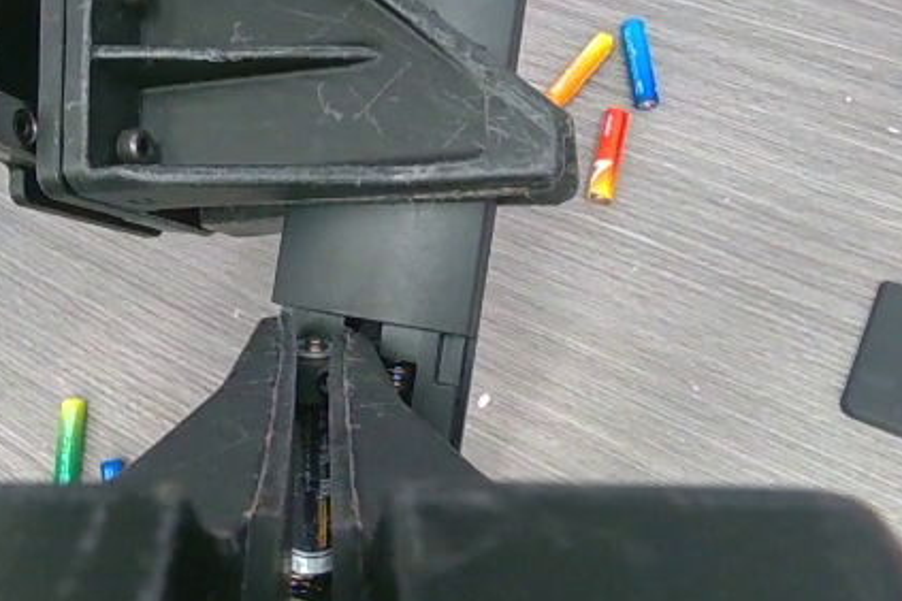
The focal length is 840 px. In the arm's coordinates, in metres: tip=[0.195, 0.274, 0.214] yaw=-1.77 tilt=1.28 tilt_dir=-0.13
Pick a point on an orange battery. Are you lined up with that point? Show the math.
Orange battery: at (604, 184)
Where the gripper would land if lowered straight down: (313, 349)
Error right in the image ≈ 0.078 m
Error up in the image ≈ 0.121 m
Image right, in the arm's axes = (cos(yaw), sin(yaw)) = (cos(-1.77), sin(-1.77)) = (-0.198, -0.980)
Image up, in the arm's axes = (-sin(yaw), cos(yaw)) = (0.980, -0.198)
Move = error right × image right + error up × image up = 0.078 × (-0.198, -0.980) + 0.121 × (0.980, -0.198) = (0.103, -0.100) m
Target = tip + move = (0.195, 0.274) + (0.103, -0.100) = (0.298, 0.174) m
Distance to move = √(0.103² + (-0.100)²) = 0.144 m
Lined up (within 0.02 m)? 0.144 ≥ 0.02, so no
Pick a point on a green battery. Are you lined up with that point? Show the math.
Green battery: at (73, 410)
Where the gripper would land if lowered straight down: (313, 349)
Error right in the image ≈ -0.152 m
Error up in the image ≈ 0.032 m (as if seen from straight overhead; perspective puts the point's pixel below the landing spot)
Image right, in the arm's axes = (cos(yaw), sin(yaw)) = (cos(-1.77), sin(-1.77)) = (-0.198, -0.980)
Image up, in the arm's axes = (-sin(yaw), cos(yaw)) = (0.980, -0.198)
Move = error right × image right + error up × image up = -0.152 × (-0.198, -0.980) + 0.032 × (0.980, -0.198) = (0.061, 0.143) m
Target = tip + move = (0.195, 0.274) + (0.061, 0.143) = (0.256, 0.417) m
Distance to move = √(0.061² + 0.143²) = 0.155 m
Lined up (within 0.02 m)? 0.155 ≥ 0.02, so no
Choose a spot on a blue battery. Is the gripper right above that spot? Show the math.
Blue battery: at (632, 35)
Where the gripper would land if lowered straight down: (313, 349)
Error right in the image ≈ 0.098 m
Error up in the image ≈ 0.192 m
Image right, in the arm's axes = (cos(yaw), sin(yaw)) = (cos(-1.77), sin(-1.77)) = (-0.198, -0.980)
Image up, in the arm's axes = (-sin(yaw), cos(yaw)) = (0.980, -0.198)
Move = error right × image right + error up × image up = 0.098 × (-0.198, -0.980) + 0.192 × (0.980, -0.198) = (0.169, -0.134) m
Target = tip + move = (0.195, 0.274) + (0.169, -0.134) = (0.364, 0.140) m
Distance to move = √(0.169² + (-0.134)²) = 0.216 m
Lined up (within 0.02 m)? 0.216 ≥ 0.02, so no
